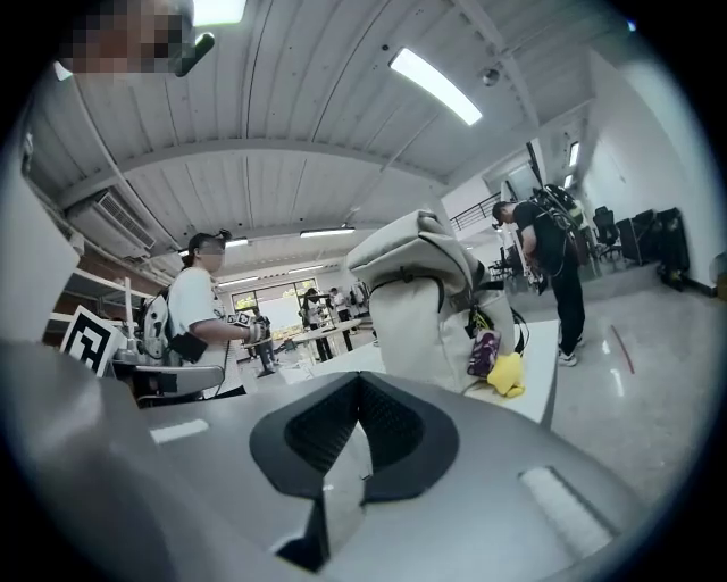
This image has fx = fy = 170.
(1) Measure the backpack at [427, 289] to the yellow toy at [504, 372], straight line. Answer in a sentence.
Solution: The straight-line distance between the backpack at [427, 289] and the yellow toy at [504, 372] is 0.212 m.
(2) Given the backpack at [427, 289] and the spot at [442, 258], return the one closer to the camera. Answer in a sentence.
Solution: Between the backpack at [427, 289] and the spot at [442, 258], the one more in the foreground is the spot at [442, 258].
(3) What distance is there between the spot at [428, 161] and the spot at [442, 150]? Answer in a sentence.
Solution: The estimated distance from the spot at [442, 150] to the spot at [428, 161] is 0.302 m.
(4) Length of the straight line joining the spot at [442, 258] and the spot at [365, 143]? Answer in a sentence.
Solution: Measured in 3D, the distance from the spot at [442, 258] to the spot at [365, 143] is 2.374 m.
